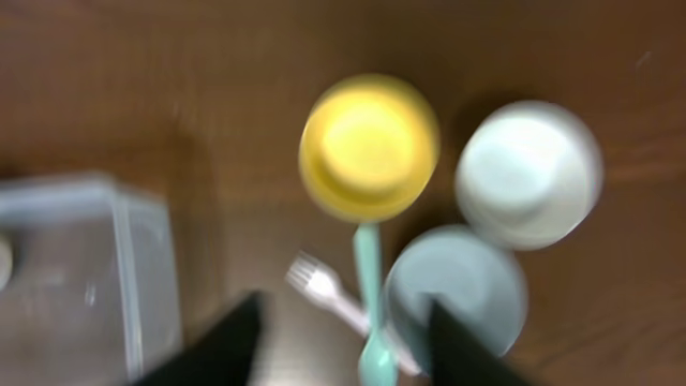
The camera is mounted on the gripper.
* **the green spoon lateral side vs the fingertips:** right
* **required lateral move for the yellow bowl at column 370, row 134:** right
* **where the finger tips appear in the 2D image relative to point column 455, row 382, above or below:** above
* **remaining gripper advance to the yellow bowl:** 275 millimeters
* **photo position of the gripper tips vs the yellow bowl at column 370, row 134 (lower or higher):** lower
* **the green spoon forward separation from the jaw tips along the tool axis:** 159 millimeters
